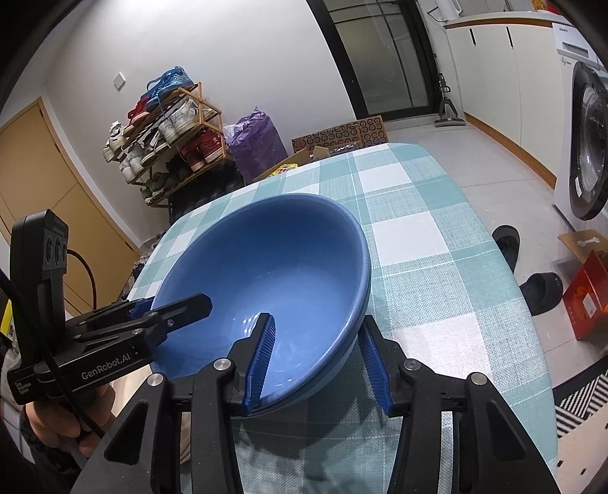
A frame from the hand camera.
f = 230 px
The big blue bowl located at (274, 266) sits twenty-one centimetres from the camera.
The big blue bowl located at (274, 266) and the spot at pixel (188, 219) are forty-eight centimetres apart.
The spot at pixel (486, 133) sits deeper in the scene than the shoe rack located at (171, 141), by twenty-nine centimetres.
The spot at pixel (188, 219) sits fifty-six centimetres from the camera.
